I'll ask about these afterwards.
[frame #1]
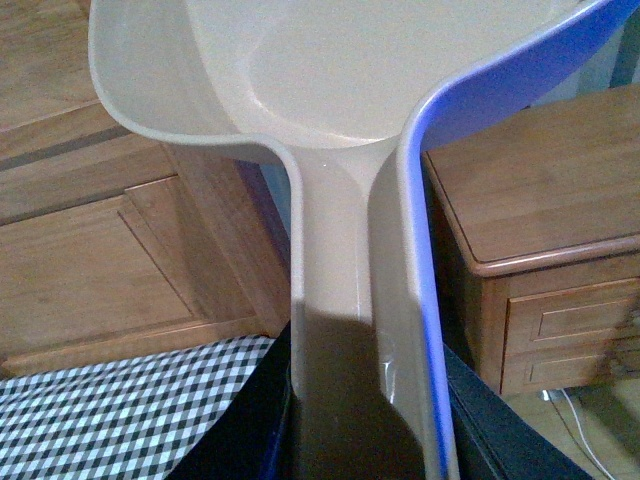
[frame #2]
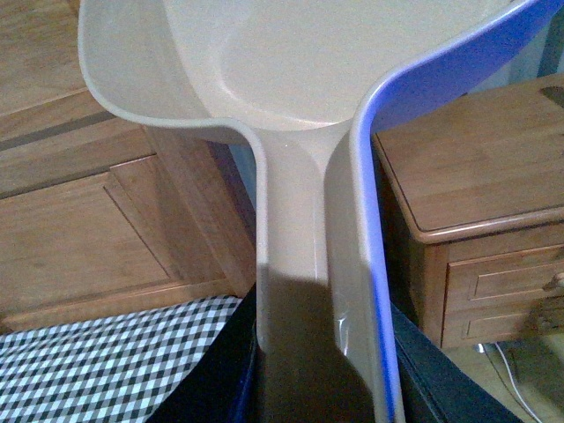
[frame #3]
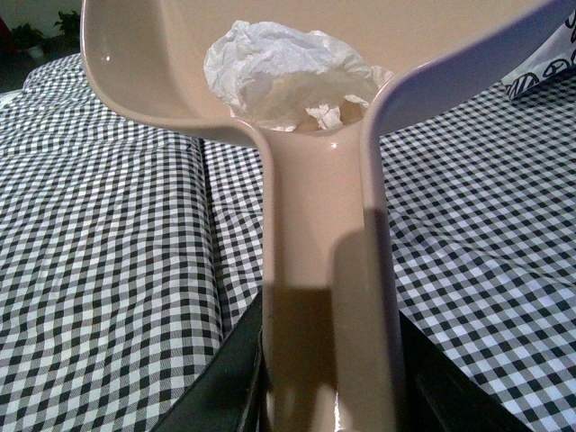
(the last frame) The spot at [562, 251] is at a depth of 441 mm.
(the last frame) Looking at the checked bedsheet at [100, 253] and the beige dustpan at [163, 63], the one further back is the checked bedsheet.
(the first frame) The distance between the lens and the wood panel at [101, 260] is 484 mm.
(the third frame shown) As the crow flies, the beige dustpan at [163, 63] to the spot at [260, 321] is 174 mm.
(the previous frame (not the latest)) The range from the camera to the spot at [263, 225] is 82 mm.
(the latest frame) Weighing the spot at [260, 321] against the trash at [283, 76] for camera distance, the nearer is the spot at [260, 321].
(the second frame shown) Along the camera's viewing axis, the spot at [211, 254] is 499 mm out.
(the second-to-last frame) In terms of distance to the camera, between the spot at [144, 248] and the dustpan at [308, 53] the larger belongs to the spot at [144, 248].
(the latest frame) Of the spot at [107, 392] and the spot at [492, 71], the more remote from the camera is the spot at [107, 392].
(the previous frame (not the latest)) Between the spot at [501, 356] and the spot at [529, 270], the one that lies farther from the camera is the spot at [501, 356].
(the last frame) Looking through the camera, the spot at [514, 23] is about 83 mm away.
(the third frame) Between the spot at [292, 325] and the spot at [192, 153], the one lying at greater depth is the spot at [192, 153].
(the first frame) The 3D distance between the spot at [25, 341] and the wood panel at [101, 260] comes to 211 mm.
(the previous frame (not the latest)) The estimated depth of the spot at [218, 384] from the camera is 63 mm.
